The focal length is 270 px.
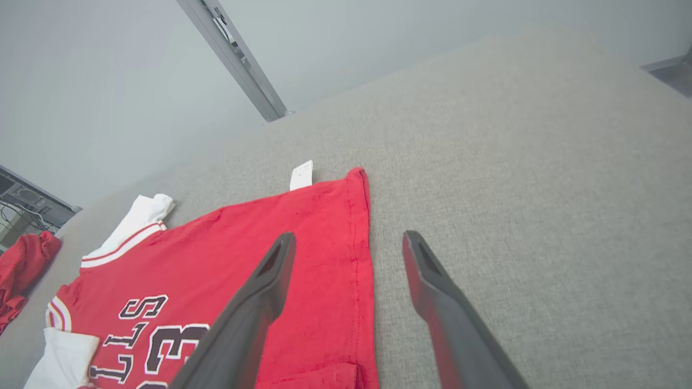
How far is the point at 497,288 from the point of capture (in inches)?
6.29

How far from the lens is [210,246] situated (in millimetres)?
271

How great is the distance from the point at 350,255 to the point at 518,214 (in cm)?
12.2

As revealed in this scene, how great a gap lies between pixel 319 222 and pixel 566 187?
18.4cm

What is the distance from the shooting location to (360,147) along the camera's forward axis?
0.279 metres

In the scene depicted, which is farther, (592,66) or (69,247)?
(69,247)

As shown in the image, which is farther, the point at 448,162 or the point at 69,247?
the point at 69,247

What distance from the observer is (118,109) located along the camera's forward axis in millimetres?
694

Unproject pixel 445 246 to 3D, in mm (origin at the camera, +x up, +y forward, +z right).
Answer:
(-21, 187, 69)

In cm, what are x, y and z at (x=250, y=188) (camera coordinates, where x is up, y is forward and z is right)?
(3.3, 31.0, -11.1)

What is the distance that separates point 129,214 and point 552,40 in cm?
59.1

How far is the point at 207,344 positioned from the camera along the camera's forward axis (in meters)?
0.061

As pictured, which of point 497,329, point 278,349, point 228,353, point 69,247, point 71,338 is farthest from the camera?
point 69,247

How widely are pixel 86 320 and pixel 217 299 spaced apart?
199 millimetres

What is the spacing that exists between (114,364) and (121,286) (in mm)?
90

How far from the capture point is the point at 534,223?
174 mm

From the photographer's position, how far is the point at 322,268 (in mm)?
207

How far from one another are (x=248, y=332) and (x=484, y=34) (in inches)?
27.72

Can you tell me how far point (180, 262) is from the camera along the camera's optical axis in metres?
0.275

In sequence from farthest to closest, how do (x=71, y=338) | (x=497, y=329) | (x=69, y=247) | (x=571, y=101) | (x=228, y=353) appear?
(x=69, y=247) > (x=71, y=338) > (x=571, y=101) > (x=497, y=329) > (x=228, y=353)

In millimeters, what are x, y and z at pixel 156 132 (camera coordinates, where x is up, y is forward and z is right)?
(241, 749, -541)

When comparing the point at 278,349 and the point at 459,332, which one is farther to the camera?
the point at 278,349

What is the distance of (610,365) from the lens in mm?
121
